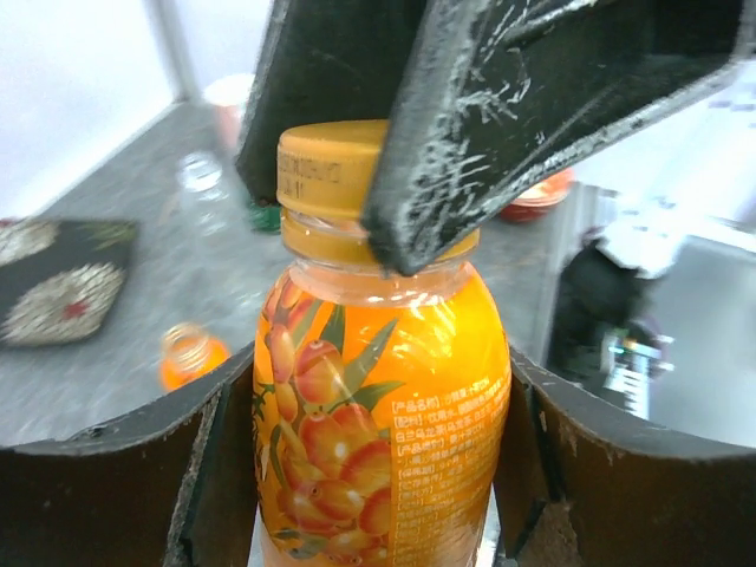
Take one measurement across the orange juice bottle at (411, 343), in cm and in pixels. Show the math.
Real size ≈ 5.2 cm
Edges: (256, 343), (506, 343)
Apparent size = 506 - 256 = 250 px
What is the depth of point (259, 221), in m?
0.559
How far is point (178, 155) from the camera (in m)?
0.755
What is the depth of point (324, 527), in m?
0.091
